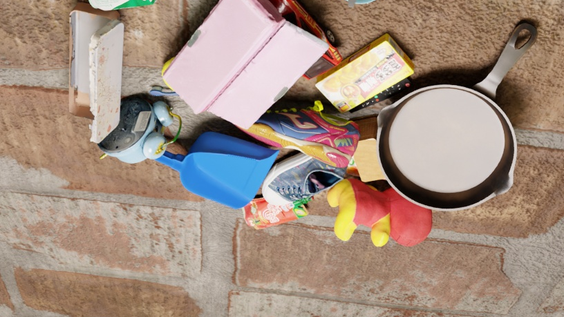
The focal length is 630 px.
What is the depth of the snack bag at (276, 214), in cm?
133.2
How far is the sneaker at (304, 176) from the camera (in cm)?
120.1
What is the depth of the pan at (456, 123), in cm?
104.9
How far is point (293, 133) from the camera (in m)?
1.07
